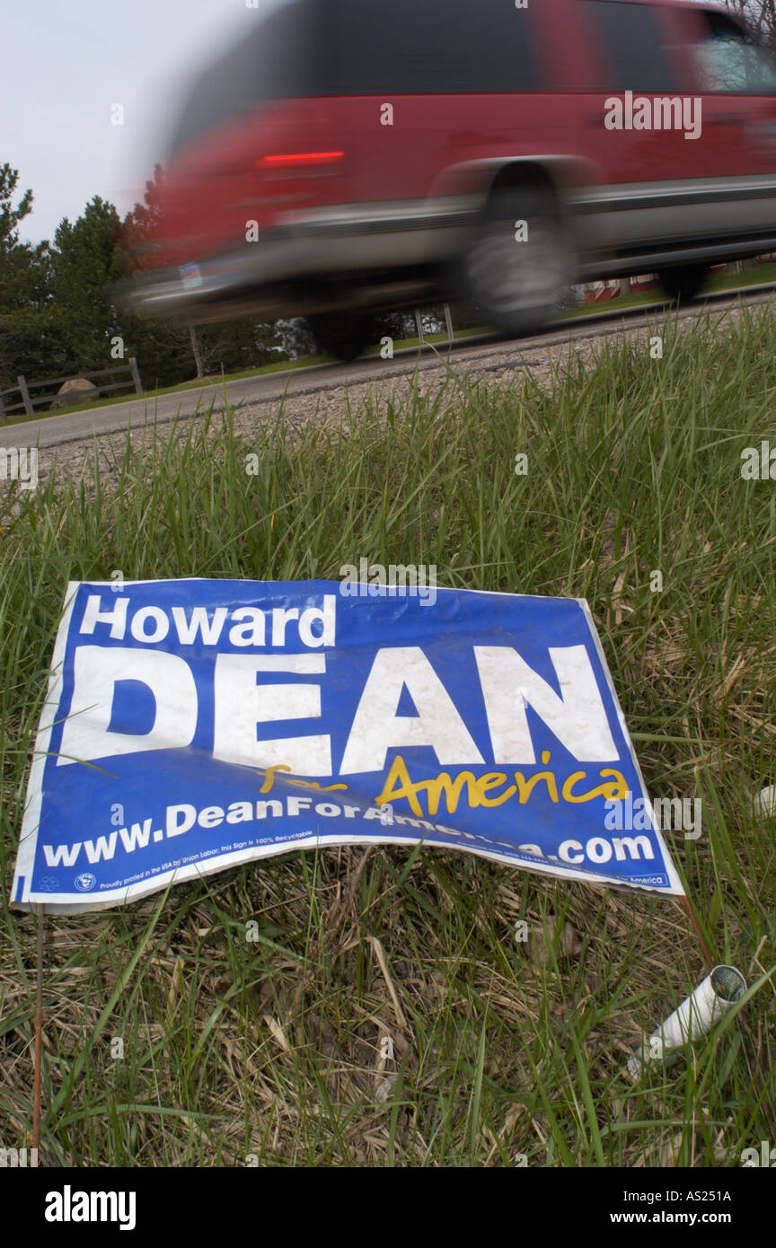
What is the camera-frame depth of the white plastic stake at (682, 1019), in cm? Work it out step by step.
Edges: (739, 971), (636, 1079)
Real size across the view ~ 25.2 cm
Size in the image = sqrt((739 - 636)**2 + (1079 - 971)**2) = 149 px
Focal length ~ 890 px
Depth = focal length * real size / size in the image = 890 * 25.2 / 149 = 150.5 cm
